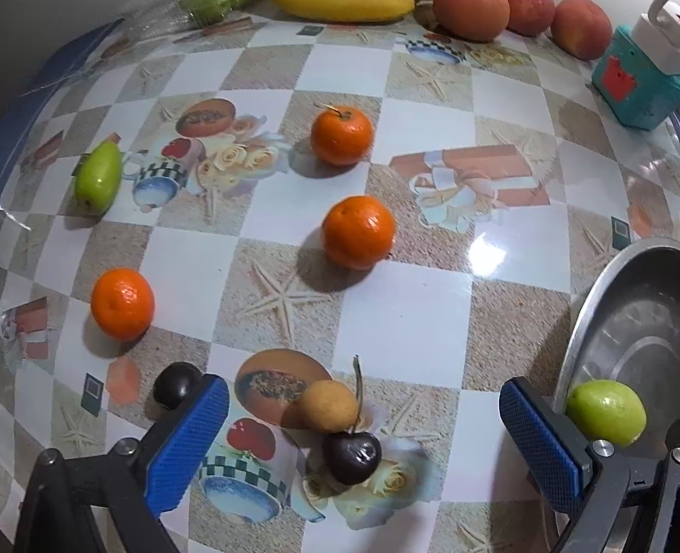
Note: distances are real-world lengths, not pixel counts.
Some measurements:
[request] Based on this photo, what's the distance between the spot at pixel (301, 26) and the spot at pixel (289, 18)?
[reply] 2.8 cm.
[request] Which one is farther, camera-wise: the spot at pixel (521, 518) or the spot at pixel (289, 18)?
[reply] The spot at pixel (289, 18).
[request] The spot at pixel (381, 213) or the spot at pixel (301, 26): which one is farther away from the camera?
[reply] The spot at pixel (301, 26).
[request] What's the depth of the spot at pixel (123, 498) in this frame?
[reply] 4.6 cm.
